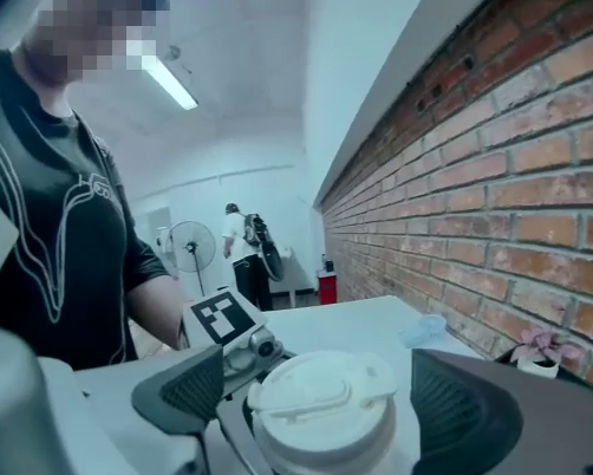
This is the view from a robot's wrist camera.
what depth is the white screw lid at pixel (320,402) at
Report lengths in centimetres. approx. 6.8 centimetres
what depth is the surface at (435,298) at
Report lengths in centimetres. approx. 39.1 centimetres
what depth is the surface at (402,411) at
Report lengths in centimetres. approx. 17.1 centimetres
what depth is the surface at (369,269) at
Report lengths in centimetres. approx. 92.3 centimetres
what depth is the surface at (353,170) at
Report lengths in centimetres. approx. 105.0 centimetres
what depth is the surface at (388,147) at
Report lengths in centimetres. approx. 60.6 centimetres
